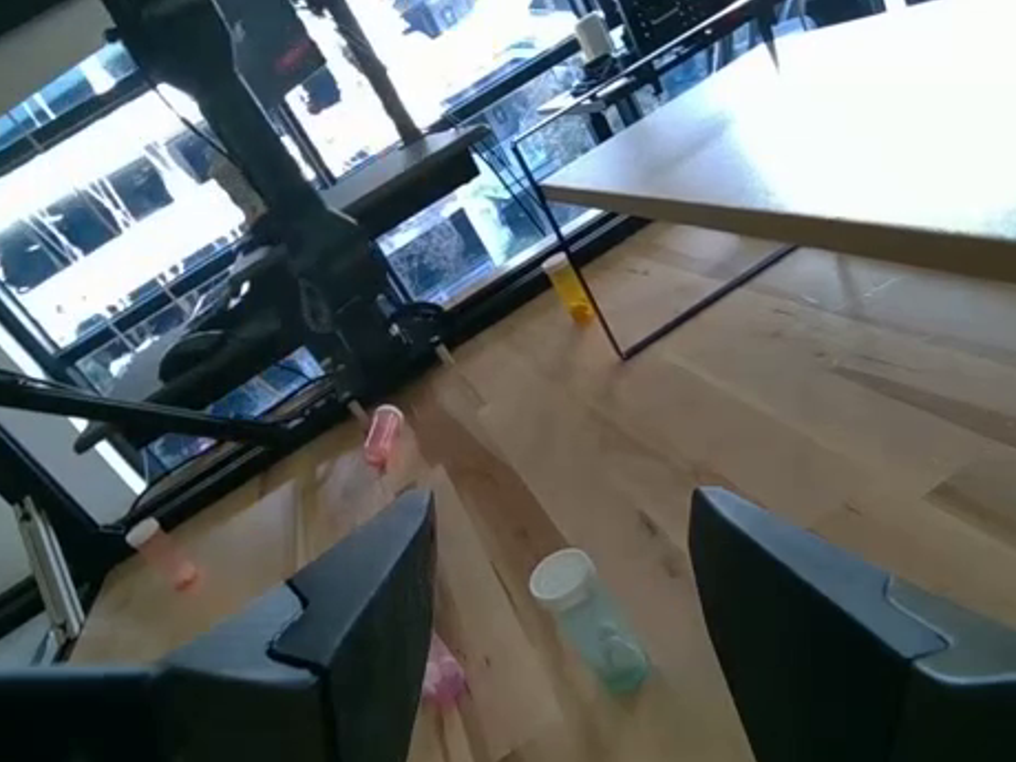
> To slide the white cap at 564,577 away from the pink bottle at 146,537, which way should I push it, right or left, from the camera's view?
right
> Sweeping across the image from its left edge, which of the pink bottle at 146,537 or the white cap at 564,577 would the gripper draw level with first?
the pink bottle
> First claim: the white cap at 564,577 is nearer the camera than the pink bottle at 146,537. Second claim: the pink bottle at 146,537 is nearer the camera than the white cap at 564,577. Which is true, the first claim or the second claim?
the first claim
